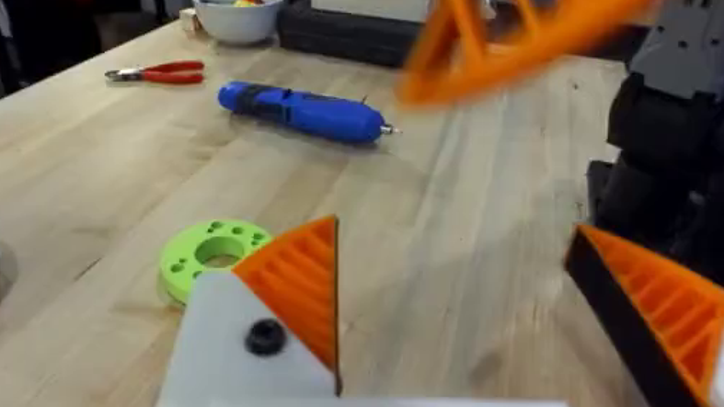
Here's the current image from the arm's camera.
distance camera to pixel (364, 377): 34 cm
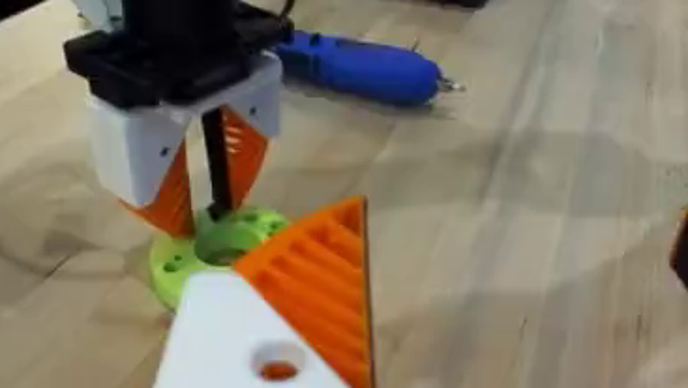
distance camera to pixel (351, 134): 55 cm
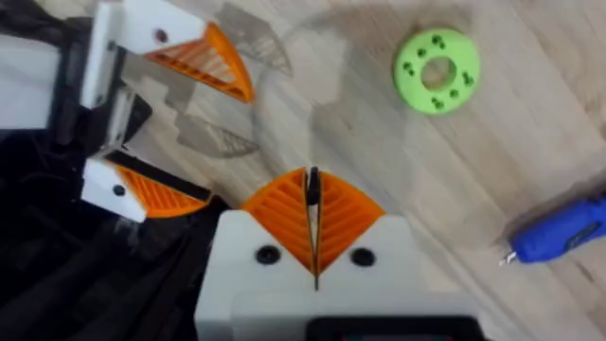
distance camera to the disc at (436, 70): 39 cm
